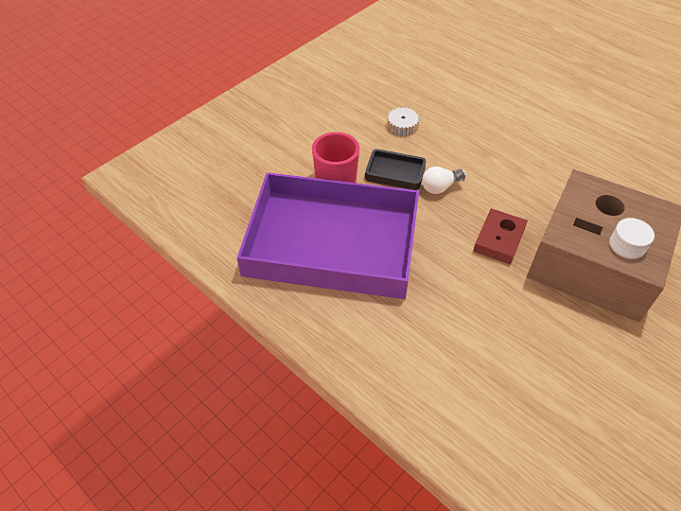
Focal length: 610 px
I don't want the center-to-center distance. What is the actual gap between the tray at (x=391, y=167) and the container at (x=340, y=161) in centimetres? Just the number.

1.2

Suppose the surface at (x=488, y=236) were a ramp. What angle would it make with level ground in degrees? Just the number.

0

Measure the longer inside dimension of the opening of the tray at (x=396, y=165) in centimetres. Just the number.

6.6

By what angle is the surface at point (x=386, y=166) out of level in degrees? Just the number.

0

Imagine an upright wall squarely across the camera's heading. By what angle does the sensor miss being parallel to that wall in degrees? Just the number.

52

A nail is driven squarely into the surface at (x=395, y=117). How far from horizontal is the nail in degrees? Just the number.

90

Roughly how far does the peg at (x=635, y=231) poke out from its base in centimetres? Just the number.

2.2

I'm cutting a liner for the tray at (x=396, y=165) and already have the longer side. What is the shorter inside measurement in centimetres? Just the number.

4.2

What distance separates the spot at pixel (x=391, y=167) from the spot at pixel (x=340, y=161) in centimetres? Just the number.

6.9

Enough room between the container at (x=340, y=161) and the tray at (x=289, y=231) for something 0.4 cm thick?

yep

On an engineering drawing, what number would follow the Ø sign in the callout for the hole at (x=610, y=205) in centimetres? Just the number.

3.2

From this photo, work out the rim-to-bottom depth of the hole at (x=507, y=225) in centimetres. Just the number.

1.4

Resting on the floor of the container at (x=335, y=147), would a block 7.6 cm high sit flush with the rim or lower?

nope

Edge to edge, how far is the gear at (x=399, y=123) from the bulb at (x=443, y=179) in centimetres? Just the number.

9.0

